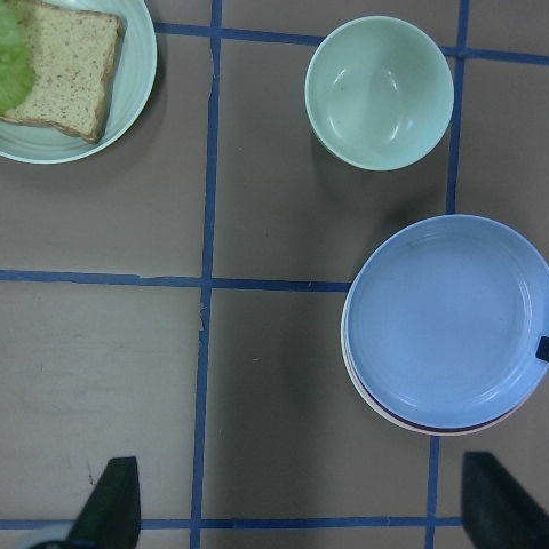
Operator: Robot, how far are your fingertips from the blue plate @ (452, 303), in cm?
Robot: 41.8
